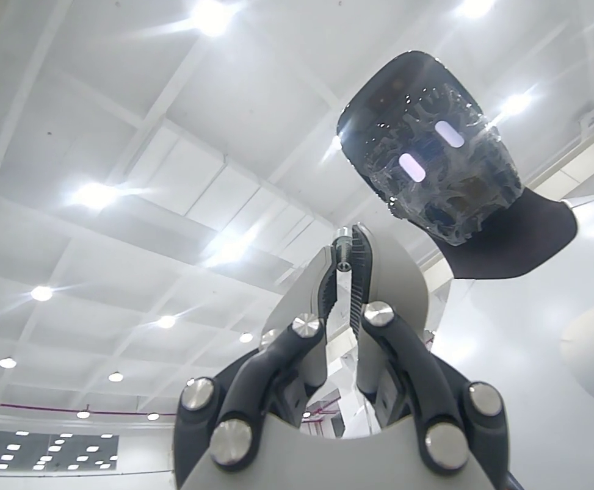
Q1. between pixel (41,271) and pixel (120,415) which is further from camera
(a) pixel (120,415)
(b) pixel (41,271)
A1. a

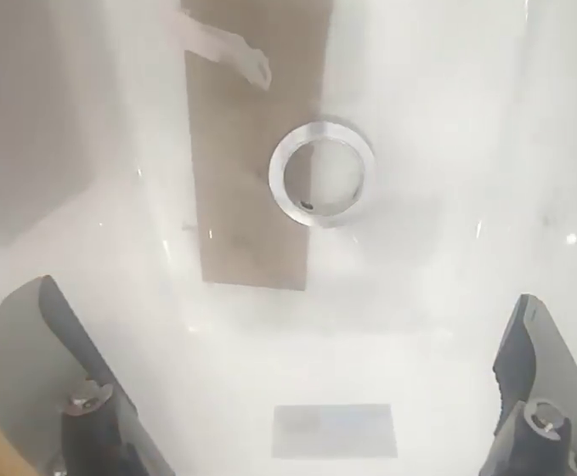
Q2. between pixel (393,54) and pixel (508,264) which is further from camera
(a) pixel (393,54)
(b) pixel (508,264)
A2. b

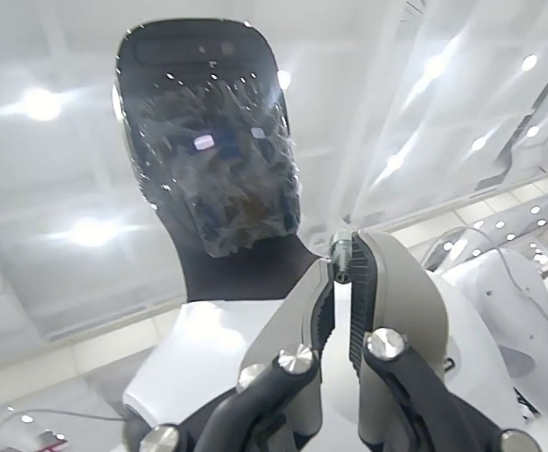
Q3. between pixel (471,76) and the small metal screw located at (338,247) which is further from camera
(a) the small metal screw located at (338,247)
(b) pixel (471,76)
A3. b

